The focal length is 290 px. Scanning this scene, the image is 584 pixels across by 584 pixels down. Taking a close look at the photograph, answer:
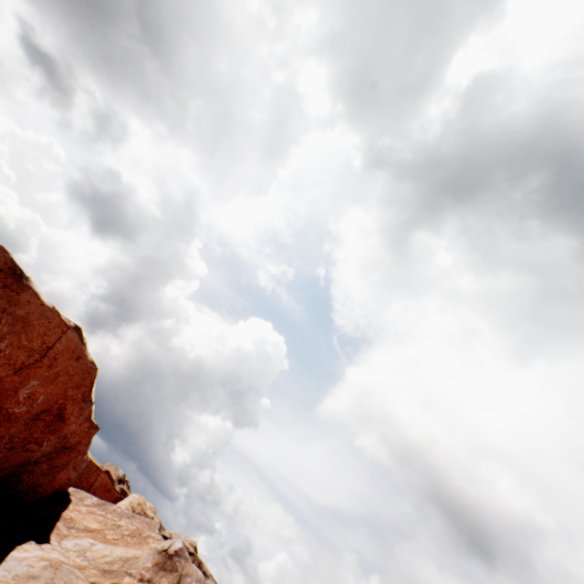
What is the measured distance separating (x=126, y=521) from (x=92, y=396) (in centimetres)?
1318

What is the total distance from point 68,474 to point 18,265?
72.4ft

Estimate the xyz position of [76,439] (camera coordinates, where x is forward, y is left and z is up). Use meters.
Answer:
(22.94, 16.95, -11.58)

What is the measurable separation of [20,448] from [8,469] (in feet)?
8.58

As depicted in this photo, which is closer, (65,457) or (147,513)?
(65,457)

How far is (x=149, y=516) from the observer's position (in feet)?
135

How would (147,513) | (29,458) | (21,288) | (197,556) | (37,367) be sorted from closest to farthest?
(21,288), (37,367), (29,458), (147,513), (197,556)

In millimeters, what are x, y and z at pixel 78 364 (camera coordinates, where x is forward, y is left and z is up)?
(17875, 13043, -4441)

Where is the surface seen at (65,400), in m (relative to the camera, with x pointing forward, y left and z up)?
(18.61, 14.45, -6.89)

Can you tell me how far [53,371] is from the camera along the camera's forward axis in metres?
16.4

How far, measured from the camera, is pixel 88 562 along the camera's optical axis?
710 inches

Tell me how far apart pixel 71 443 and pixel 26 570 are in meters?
11.9

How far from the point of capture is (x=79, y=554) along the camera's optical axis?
18.6 m

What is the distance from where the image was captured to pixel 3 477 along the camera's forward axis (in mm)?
19891

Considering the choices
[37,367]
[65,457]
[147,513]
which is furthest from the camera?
[147,513]

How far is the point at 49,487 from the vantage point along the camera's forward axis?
23953 mm

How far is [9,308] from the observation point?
508 inches

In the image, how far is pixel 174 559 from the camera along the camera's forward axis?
19141 mm

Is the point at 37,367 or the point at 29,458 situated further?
the point at 29,458

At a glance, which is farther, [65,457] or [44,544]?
[65,457]

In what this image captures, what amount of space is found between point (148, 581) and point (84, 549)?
18.1 feet

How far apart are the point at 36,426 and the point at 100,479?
25.1 meters

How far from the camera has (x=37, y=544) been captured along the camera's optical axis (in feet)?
51.3
